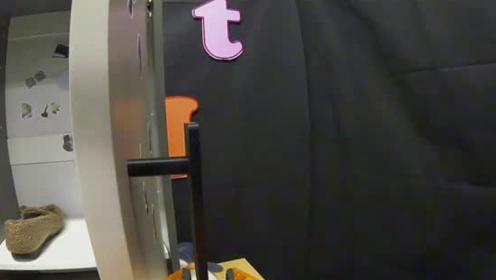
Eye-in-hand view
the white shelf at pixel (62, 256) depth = 402 mm
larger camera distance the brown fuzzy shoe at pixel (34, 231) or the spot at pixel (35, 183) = the spot at pixel (35, 183)
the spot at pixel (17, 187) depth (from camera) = 548 mm
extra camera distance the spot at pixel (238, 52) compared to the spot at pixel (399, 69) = 216 mm
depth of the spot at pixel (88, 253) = 431 mm
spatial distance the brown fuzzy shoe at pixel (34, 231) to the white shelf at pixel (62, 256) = 72 mm
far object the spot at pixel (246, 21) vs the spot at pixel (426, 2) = the spot at pixel (246, 21)
